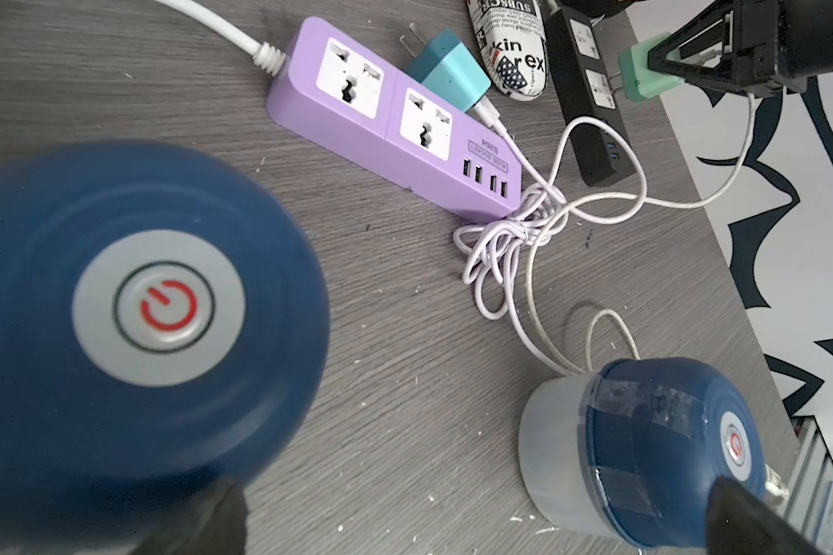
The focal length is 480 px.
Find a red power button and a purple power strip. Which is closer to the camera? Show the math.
Red power button: at (170, 283), depth ≈ 9.5 cm
Purple power strip: at (340, 98), depth ≈ 24.5 cm
Depths: 9.5 < 24.5
Closer: red power button
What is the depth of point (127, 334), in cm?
8.8
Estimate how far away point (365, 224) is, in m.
0.269
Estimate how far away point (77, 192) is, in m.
0.090
